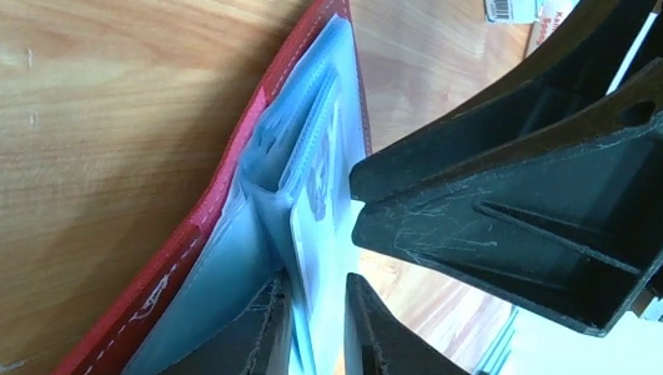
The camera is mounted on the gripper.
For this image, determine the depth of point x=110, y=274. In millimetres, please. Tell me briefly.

Maybe 117 millimetres.

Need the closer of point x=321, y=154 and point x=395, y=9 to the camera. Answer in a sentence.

That would be point x=321, y=154.

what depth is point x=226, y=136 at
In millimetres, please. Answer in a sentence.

The camera is 145 millimetres from point x=226, y=136.

